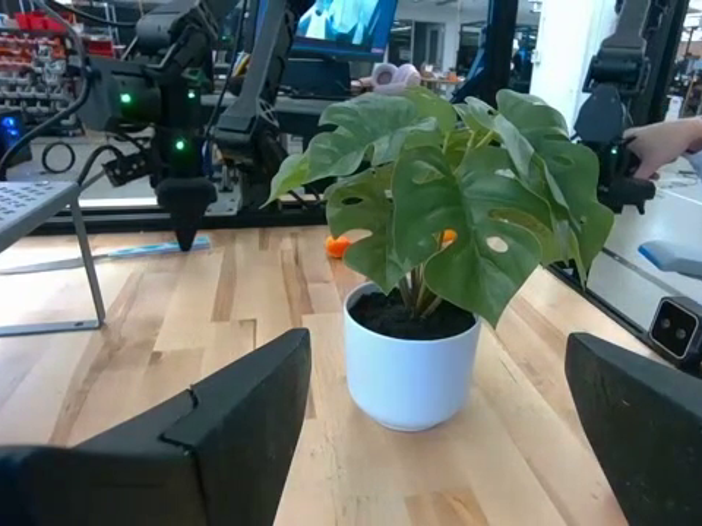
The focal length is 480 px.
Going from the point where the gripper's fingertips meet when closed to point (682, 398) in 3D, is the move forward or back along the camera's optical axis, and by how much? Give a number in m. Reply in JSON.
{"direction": "back", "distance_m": 0.041}

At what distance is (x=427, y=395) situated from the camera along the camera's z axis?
0.292 metres

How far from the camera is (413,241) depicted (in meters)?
0.237

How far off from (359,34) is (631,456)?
4.146ft

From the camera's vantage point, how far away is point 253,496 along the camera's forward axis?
0.076m

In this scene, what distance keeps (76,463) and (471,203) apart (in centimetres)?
22.0

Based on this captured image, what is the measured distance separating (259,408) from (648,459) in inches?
2.49

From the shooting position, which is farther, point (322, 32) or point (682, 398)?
point (322, 32)

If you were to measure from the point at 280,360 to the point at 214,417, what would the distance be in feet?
0.074

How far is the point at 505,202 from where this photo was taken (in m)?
0.233

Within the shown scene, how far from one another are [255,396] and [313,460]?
0.679 ft

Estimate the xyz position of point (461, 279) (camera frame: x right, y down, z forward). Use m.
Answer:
(0.059, 0.009, 0.249)

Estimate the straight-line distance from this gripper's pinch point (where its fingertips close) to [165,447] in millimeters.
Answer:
65

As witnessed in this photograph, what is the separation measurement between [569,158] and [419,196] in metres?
0.087

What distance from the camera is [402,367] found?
0.285 meters

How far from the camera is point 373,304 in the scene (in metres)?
0.325

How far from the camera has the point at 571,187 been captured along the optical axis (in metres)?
0.242

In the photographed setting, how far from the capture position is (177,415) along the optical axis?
68mm

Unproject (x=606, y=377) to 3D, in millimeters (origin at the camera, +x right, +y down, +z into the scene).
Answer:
(48, 22, 84)

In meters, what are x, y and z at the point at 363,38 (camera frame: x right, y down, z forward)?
(0.033, -0.562, 1.191)

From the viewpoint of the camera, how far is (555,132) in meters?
0.248

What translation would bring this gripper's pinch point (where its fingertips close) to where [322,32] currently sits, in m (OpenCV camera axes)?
(-0.087, -0.572, 1.039)
